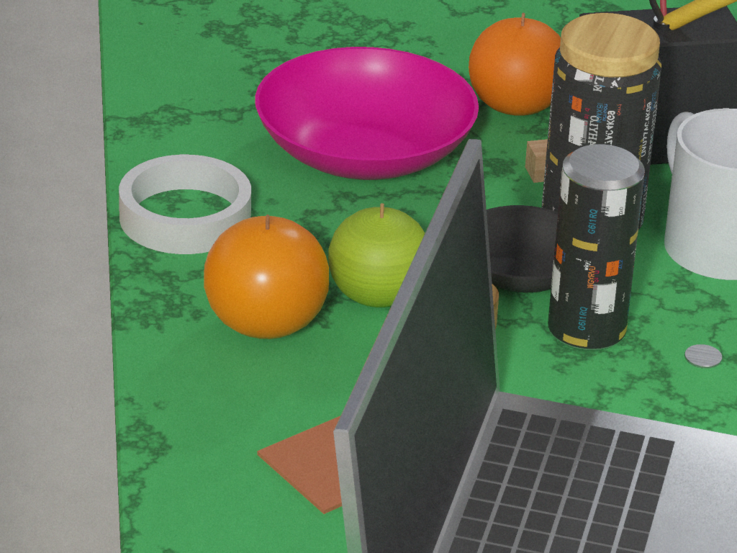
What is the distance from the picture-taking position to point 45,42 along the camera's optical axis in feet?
11.990

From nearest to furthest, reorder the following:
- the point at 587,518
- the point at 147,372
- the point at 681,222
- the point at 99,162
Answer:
the point at 587,518 → the point at 147,372 → the point at 681,222 → the point at 99,162

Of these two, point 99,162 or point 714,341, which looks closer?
point 714,341

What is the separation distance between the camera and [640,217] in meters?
1.853

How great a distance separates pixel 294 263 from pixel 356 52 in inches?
13.12

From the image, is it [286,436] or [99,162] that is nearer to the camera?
[286,436]

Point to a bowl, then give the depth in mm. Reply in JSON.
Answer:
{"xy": [366, 111], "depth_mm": 1980}

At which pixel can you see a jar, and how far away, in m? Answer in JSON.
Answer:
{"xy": [602, 93], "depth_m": 1.775}

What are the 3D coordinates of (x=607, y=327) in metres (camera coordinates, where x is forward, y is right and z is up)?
(1.730, 0.158, -0.034)

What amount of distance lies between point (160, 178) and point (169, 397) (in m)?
0.246

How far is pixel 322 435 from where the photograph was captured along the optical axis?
5.419ft

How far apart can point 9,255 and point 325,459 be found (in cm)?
163.7

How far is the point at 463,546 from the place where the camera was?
155.2 centimetres

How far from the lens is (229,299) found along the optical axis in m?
1.701

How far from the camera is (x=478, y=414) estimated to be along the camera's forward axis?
5.335ft

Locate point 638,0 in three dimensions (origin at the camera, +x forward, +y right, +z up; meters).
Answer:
(2.158, 0.223, 0.228)

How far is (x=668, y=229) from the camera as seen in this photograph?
183.8 centimetres

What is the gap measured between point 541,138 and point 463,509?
0.463 meters

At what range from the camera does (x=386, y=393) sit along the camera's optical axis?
1.407 m
